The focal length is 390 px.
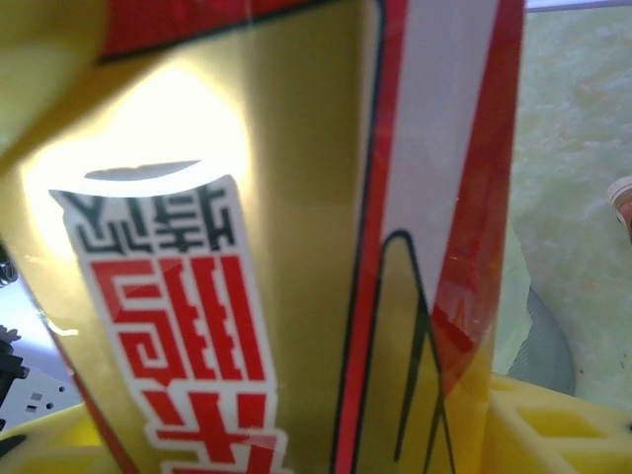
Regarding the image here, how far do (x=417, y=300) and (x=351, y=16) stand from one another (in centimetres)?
3.9

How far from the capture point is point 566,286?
1.226 ft

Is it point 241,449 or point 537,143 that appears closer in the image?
point 241,449

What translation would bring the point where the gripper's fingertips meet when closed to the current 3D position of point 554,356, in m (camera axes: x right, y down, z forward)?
(0.201, 0.066, 0.234)

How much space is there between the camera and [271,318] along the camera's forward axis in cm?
5.3

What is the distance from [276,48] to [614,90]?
534 millimetres

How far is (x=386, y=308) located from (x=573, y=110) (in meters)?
0.53

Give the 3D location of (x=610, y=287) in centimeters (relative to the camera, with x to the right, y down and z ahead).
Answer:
(26.7, 4.6, 34.7)

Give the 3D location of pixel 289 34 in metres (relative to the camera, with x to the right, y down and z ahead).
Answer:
(-0.003, -0.024, 0.045)

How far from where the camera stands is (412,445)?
6.0cm

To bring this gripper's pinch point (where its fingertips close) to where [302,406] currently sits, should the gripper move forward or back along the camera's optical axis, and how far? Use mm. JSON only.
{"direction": "back", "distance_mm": 36}

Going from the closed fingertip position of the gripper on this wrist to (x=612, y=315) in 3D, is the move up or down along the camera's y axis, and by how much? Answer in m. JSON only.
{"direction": "down", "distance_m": 0.032}

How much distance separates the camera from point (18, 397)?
1.146 feet

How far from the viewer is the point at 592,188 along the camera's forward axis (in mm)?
399

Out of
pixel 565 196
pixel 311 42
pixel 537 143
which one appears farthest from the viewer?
pixel 537 143

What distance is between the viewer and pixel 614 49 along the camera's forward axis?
0.46 meters

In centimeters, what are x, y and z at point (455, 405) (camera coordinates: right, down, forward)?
(2.2, 2.7, 6.2)

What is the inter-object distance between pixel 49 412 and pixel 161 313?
416 mm

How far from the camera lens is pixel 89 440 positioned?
0.224 ft

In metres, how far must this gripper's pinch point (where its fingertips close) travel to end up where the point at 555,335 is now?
0.33

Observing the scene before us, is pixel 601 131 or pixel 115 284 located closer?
pixel 115 284

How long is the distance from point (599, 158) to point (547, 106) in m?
0.11

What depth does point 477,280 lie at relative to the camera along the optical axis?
62 mm

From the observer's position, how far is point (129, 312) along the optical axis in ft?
0.17

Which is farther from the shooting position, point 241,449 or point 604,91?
point 604,91

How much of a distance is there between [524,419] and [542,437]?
0.49 inches

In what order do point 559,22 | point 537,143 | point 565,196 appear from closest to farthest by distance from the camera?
point 565,196 → point 537,143 → point 559,22
